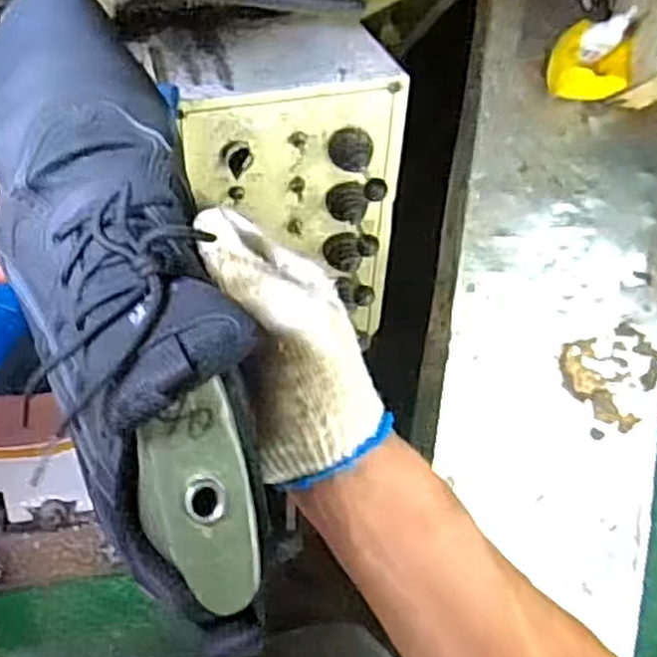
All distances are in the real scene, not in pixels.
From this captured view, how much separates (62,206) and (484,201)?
572 millimetres

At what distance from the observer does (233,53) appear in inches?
27.80

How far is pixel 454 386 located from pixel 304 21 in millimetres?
413

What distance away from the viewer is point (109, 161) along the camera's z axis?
32.4 centimetres

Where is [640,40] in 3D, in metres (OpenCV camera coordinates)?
(0.293, -0.284, 0.777)

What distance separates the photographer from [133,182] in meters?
0.326

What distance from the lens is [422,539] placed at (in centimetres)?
36.3

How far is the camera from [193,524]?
0.940ft

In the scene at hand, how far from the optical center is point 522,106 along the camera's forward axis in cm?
82.2

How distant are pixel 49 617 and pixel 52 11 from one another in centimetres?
34.1

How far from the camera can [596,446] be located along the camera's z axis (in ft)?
2.763

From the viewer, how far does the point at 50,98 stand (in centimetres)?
31.7

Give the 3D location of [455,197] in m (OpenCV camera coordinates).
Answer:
(0.127, -0.144, 0.829)

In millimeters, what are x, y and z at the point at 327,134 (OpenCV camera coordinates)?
(-6, -182, 691)

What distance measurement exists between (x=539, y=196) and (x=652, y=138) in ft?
0.444

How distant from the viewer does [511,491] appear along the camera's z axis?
828 millimetres

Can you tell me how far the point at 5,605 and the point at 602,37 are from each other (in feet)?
2.384

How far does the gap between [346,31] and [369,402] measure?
0.528 m
